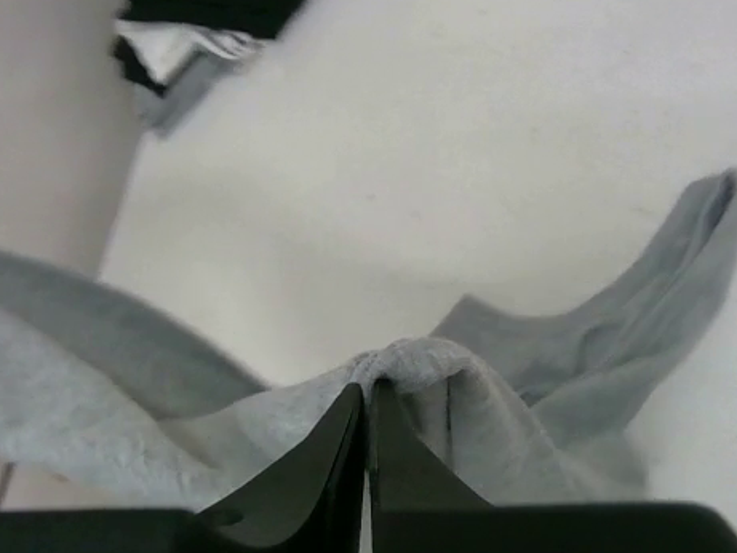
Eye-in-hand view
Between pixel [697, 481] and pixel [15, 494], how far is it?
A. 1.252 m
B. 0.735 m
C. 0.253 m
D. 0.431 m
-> B.
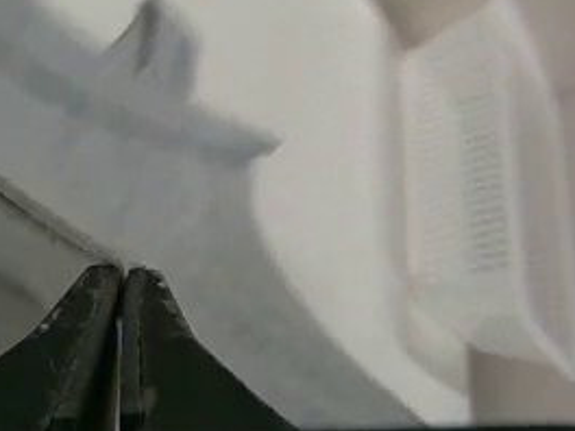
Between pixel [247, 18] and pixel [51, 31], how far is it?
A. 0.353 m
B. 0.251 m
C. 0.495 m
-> B.
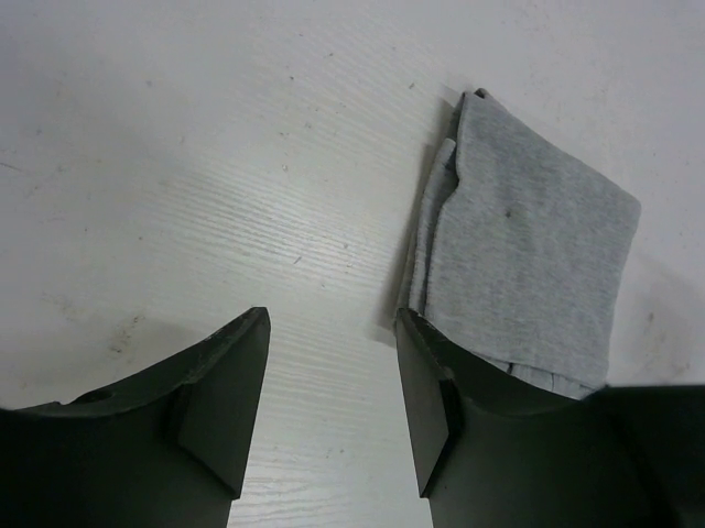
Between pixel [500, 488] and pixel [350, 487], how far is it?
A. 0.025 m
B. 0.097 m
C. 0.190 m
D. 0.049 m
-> C.
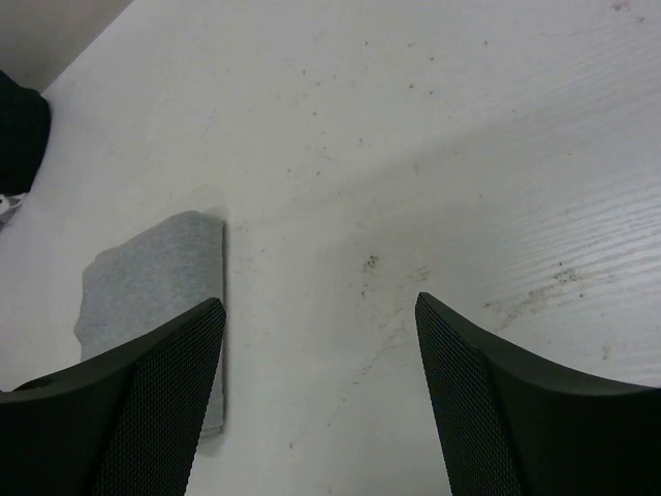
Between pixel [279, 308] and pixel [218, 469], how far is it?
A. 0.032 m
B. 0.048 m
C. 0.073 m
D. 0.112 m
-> D.
